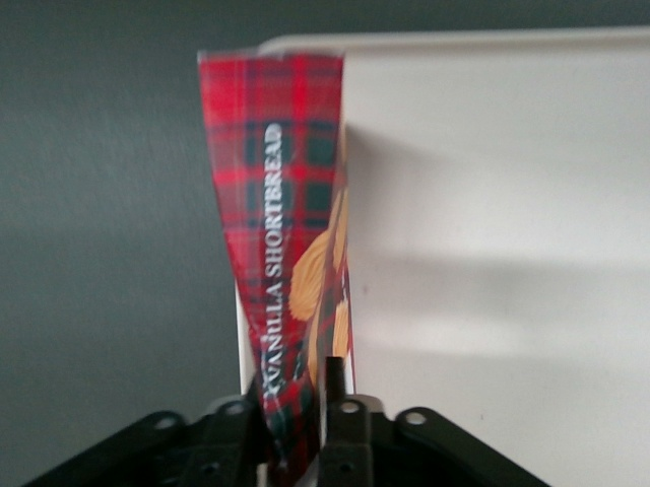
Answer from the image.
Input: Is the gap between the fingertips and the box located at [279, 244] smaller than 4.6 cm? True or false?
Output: false
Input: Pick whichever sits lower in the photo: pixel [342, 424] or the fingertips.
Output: pixel [342, 424]
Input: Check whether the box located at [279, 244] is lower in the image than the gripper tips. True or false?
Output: false
